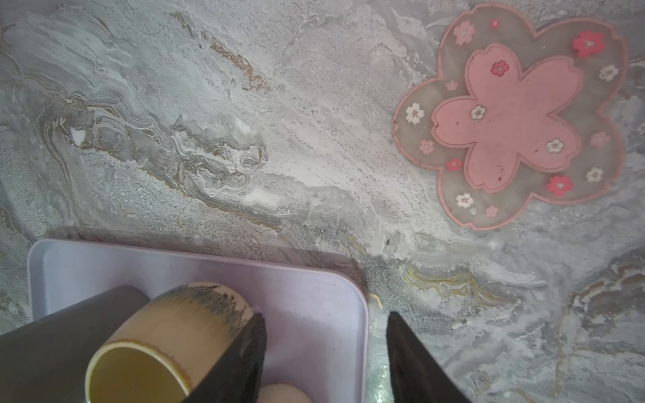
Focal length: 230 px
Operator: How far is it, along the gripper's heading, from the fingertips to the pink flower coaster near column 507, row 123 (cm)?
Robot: In the pointing direction, the distance still to close between the jaws and the pink flower coaster near column 507, row 123 is 11.1 cm.
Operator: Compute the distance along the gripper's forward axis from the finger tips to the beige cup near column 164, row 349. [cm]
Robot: The axial distance from the jaws to the beige cup near column 164, row 349 is 2.1 cm.
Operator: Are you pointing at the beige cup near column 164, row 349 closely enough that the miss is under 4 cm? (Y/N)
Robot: N
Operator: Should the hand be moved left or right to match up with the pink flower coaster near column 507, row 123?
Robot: Measured against the claw, the pink flower coaster near column 507, row 123 lies right.
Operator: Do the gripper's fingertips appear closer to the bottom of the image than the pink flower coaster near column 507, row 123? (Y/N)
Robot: Y.
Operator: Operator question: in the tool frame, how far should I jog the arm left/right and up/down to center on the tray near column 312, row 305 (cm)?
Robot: The sideways and vertical offset from the gripper's axis to the tray near column 312, row 305 is 0.9 cm left and 8.9 cm down.
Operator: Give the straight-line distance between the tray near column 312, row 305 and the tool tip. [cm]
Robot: Right now, the tray near column 312, row 305 is 12.0 cm from the gripper tips.
